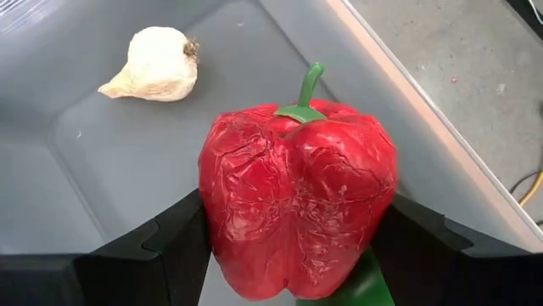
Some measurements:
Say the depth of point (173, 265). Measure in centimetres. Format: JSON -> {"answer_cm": 6.5}
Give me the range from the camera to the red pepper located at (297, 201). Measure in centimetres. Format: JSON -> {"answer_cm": 7.8}
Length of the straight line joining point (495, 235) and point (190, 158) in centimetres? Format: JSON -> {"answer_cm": 16.6}
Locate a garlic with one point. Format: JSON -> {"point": [153, 65]}
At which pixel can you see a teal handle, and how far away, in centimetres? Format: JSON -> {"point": null, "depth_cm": null}
